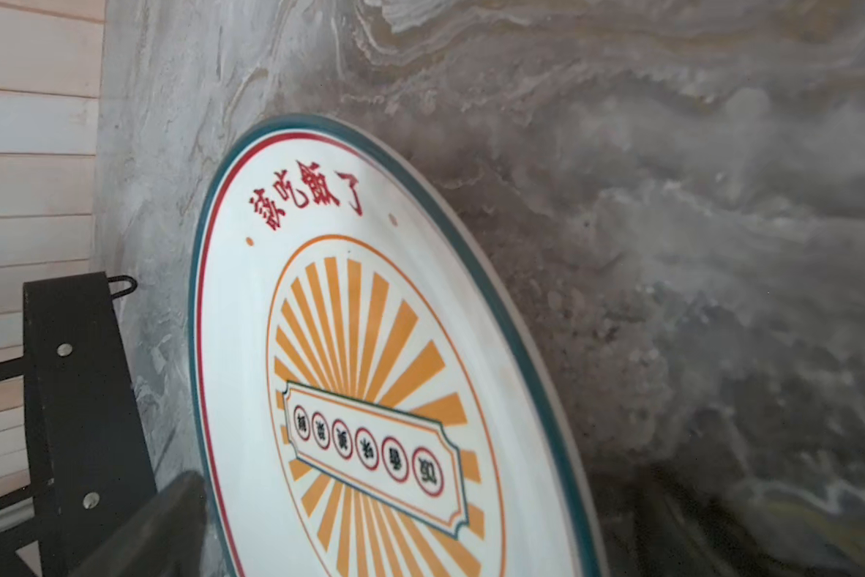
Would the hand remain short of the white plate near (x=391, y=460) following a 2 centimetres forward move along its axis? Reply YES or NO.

YES

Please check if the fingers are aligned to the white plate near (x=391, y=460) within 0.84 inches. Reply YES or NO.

NO

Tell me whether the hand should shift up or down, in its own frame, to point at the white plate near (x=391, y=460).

down

